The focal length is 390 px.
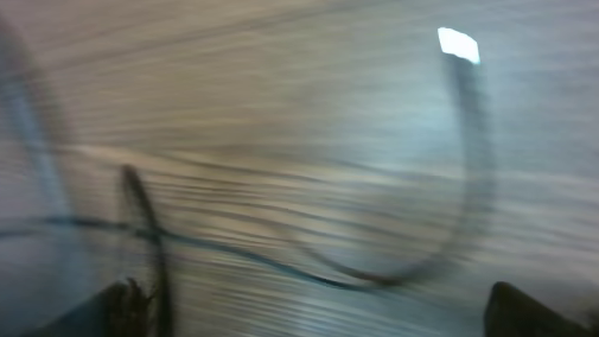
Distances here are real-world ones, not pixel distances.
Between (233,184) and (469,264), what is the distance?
0.154 metres

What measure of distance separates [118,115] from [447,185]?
0.240m

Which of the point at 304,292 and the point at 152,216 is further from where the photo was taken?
the point at 152,216

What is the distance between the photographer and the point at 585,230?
0.191 meters

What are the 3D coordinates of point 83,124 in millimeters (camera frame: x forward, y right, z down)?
(307, -167, -35)

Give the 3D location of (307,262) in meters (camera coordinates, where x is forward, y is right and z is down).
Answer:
(0.243, 0.006, 0.059)

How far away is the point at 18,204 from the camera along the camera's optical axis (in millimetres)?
329

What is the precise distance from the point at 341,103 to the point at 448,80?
0.065 meters

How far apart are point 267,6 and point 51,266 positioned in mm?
261

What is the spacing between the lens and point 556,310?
0.642ft

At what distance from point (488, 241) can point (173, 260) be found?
0.206m

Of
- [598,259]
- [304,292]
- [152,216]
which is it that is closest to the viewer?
[598,259]

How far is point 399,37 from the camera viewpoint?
0.225 m

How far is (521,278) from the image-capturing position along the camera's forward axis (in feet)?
0.661

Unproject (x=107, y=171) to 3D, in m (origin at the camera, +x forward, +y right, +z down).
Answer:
(0.298, -0.144, 0.002)

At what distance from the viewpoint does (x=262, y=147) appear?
25.4cm

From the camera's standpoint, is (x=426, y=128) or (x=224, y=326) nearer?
(x=426, y=128)

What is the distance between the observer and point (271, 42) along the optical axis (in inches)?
9.98

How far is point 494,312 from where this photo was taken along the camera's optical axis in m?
0.092

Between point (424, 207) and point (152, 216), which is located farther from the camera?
point (152, 216)

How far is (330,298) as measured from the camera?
0.238m

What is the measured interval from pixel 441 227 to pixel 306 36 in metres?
0.144

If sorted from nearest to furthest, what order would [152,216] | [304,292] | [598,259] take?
1. [598,259]
2. [304,292]
3. [152,216]
